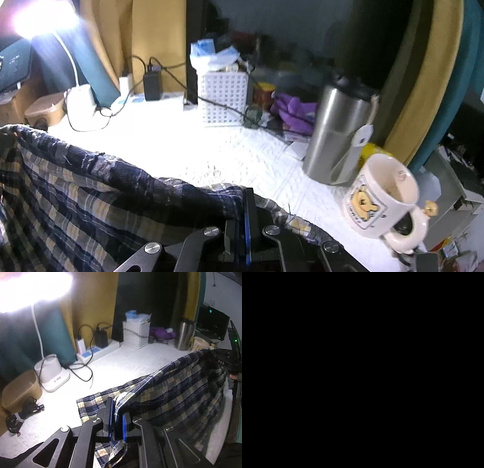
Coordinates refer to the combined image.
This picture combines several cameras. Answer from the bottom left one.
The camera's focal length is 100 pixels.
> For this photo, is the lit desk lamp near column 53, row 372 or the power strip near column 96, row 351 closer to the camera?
lit desk lamp
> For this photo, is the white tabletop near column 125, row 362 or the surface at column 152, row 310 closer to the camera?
white tabletop near column 125, row 362
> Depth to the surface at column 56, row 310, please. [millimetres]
194
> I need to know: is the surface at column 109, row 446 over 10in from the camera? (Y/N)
N
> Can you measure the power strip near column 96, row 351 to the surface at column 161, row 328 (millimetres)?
358
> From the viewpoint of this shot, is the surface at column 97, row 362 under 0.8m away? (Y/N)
Y
